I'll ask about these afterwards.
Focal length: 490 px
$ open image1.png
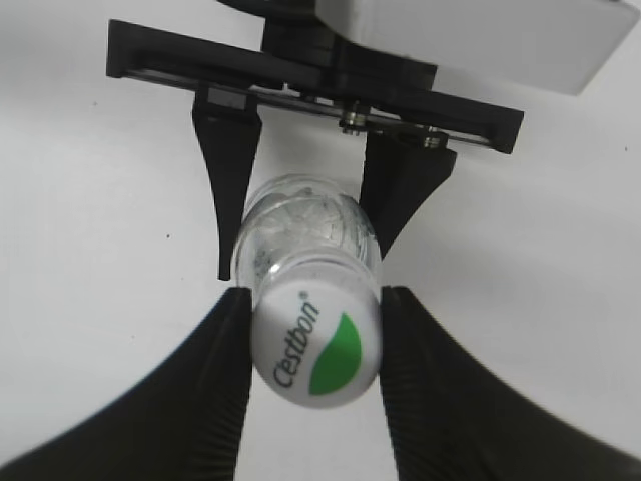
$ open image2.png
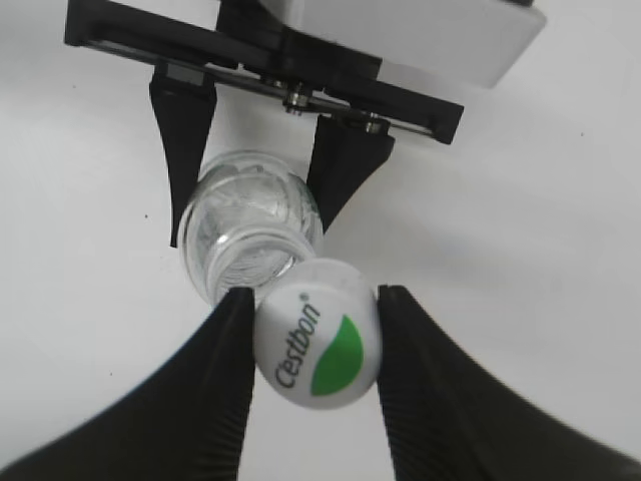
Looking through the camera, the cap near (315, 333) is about eleven centimetres away.
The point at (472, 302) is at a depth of thirty-four centimetres.
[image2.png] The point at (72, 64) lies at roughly twenty-seven centimetres from the camera.
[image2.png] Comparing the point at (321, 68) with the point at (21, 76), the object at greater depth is the point at (21, 76).
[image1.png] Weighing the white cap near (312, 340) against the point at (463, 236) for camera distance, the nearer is the white cap near (312, 340).
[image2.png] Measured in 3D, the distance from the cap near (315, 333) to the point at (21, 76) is twenty-five centimetres.
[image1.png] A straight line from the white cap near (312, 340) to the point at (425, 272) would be twenty-one centimetres long.
